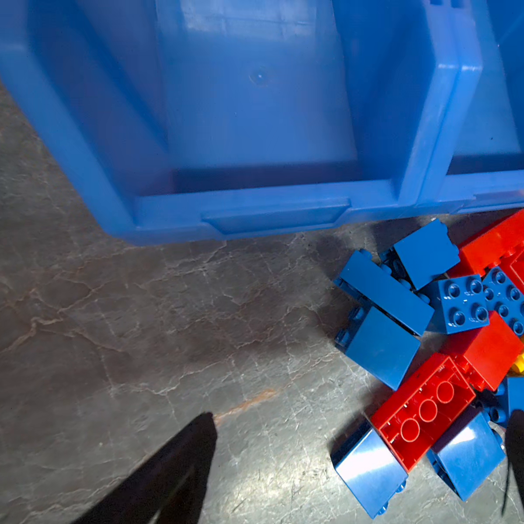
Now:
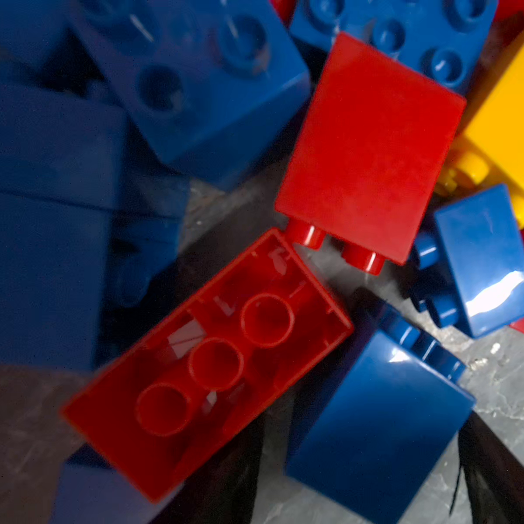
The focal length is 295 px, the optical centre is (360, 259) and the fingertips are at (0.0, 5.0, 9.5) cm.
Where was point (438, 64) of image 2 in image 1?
[515, 325]
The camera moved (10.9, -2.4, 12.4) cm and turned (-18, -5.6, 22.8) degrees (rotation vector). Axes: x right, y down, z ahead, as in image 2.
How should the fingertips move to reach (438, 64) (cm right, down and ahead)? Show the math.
In image 1: (515, 325)
Lens distortion: small
Corrected for the turn = (515, 325) rotated by (18, 5.6, -22.8) degrees = (552, 159)
Disparity in x = 552 - 438 = 114 px
Pixels from centre = 552 - 360 = 192 px
Depth = (focal length · move right - pixels from centre · move ahead) / disparity = (295 · 10.9 - 192 · 12.4) / 114 = (3215.5 - 2380.8) / 114 = 834.7 / 114 = 7.3 cm
Right of the camera ≈ 2.0 cm
Down from the camera ≈ -4.6 cm
Offset = (right, down, depth) - fingertips = (2.0, -4.6, 7.3) - (0.0, 5.0, 9.5) = (2.0, -9.6, -2.2) cm
Would the fingertips close on that exact spot? no
